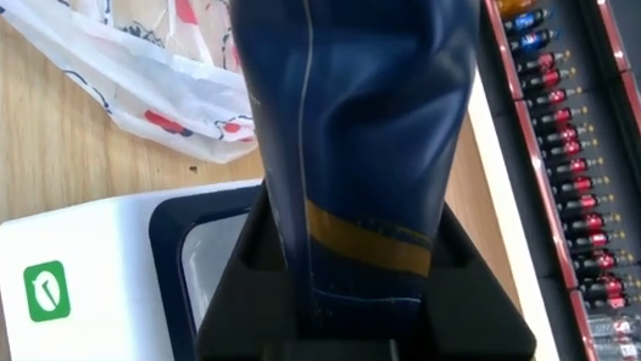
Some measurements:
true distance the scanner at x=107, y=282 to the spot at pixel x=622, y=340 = 2.183 metres
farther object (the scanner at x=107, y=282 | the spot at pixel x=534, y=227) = The spot at pixel x=534, y=227
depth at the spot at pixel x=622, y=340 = 1.724 metres
